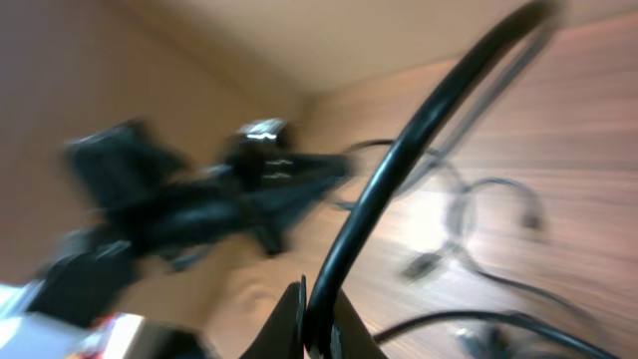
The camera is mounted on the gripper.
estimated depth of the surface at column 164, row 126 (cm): 85
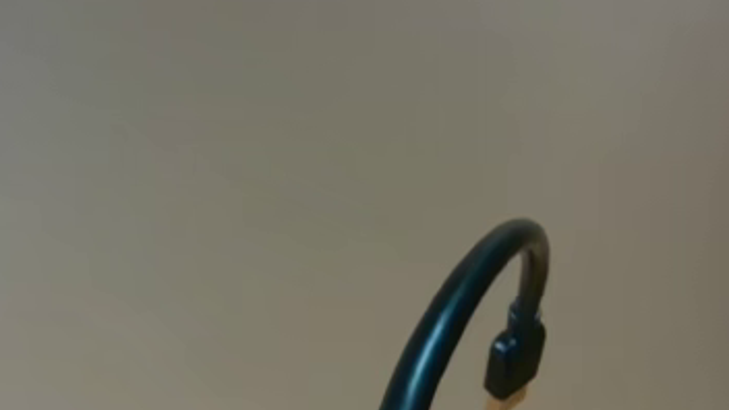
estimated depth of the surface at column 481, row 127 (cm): 48
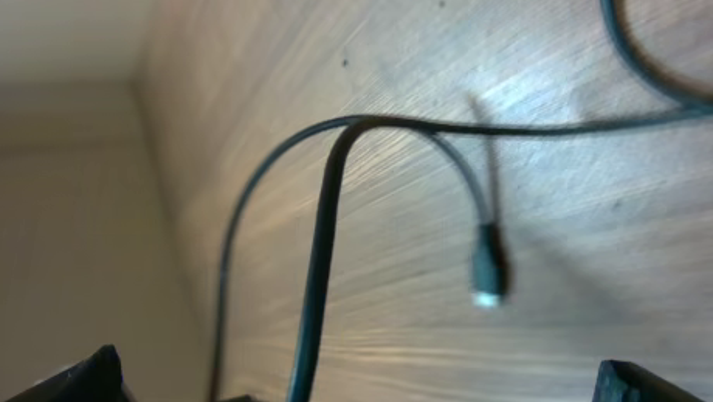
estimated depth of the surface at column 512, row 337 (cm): 31
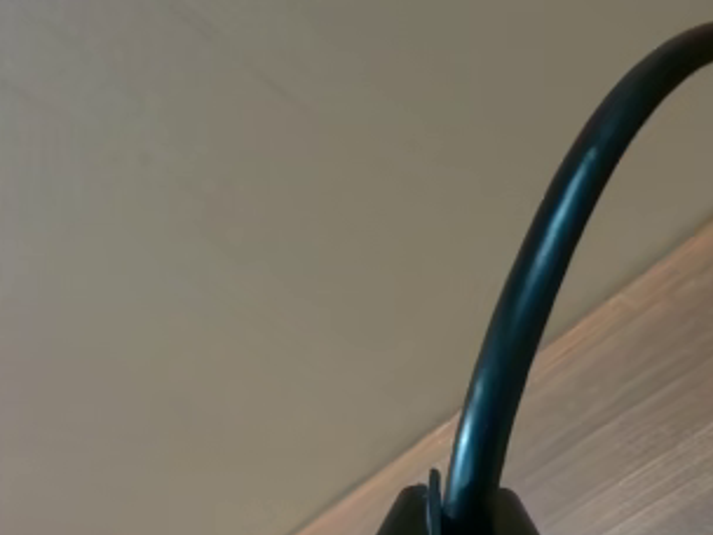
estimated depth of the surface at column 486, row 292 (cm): 58
